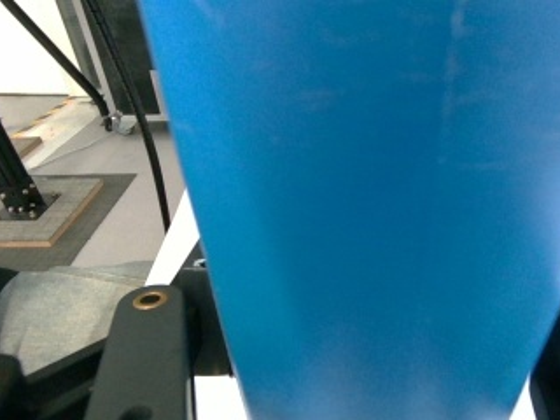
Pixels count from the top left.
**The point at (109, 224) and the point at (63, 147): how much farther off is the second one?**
0.55 m

